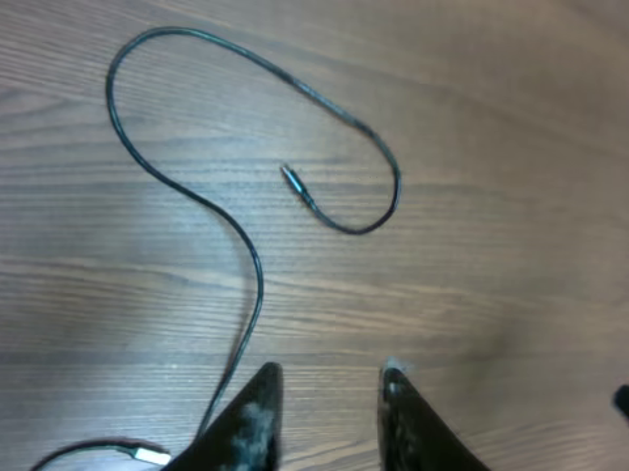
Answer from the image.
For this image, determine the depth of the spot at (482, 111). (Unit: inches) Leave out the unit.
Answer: 18.9
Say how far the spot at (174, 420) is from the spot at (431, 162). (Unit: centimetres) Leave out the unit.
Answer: 35.4
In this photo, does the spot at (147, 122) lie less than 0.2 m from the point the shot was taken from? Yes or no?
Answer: no
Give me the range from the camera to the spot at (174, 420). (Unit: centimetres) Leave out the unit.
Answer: 37.0
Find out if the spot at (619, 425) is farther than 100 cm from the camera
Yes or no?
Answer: no
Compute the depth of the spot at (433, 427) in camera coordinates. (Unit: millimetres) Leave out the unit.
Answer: 64
